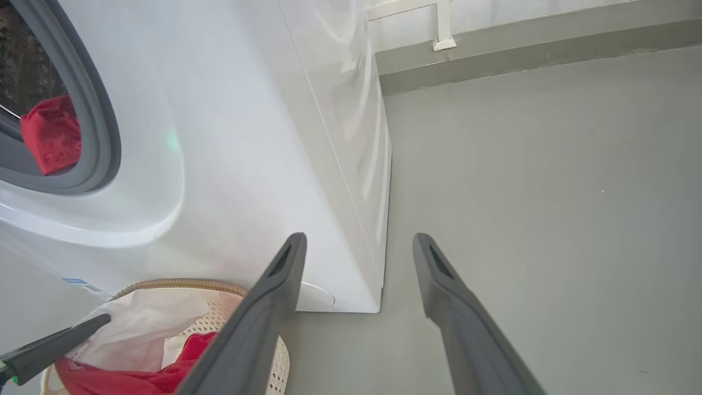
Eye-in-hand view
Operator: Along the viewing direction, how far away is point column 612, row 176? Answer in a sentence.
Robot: The camera sees point column 612, row 176 at a depth of 45.4 cm.
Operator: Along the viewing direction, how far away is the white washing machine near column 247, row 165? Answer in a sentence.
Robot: The camera sees the white washing machine near column 247, row 165 at a depth of 20.3 cm.
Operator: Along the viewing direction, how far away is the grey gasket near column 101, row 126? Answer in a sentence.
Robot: The camera sees the grey gasket near column 101, row 126 at a depth of 21.3 cm.
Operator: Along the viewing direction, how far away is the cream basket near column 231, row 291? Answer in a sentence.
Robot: The camera sees the cream basket near column 231, row 291 at a depth of 34.3 cm.
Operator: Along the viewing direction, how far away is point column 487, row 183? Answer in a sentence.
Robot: The camera sees point column 487, row 183 at a depth of 52.6 cm.
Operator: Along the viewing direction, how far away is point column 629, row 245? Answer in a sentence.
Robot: The camera sees point column 629, row 245 at a depth of 37.2 cm.
